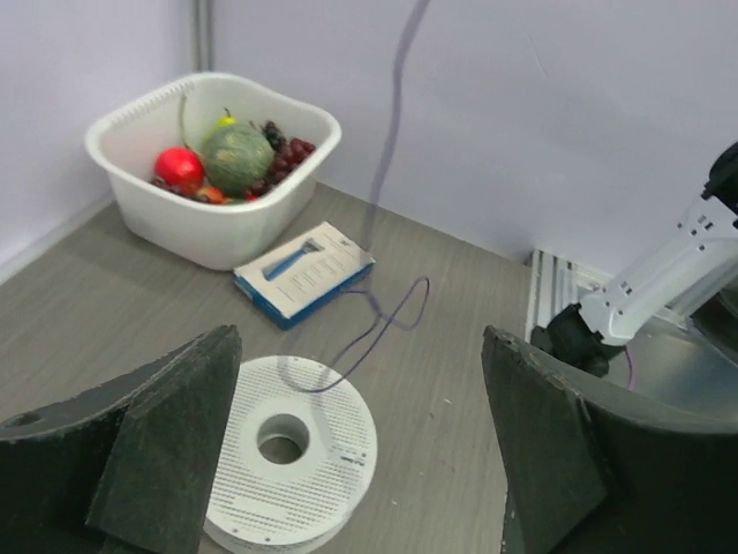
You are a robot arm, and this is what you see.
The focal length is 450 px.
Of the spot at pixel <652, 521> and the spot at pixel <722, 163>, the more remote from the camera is the spot at pixel <722, 163>.
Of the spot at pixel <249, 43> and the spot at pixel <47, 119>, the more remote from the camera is the spot at pixel <249, 43>.
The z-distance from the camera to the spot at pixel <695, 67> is 628 millimeters.
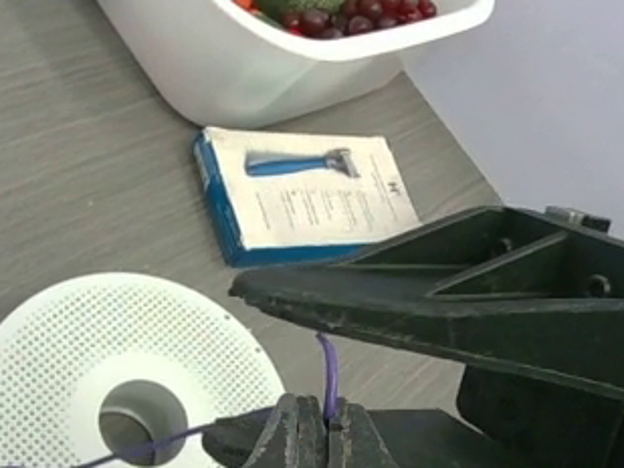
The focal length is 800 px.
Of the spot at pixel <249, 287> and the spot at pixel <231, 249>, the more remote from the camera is the spot at pixel <231, 249>.
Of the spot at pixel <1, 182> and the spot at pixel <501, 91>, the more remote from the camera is the spot at pixel <501, 91>.
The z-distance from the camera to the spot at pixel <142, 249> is 608 millimeters.
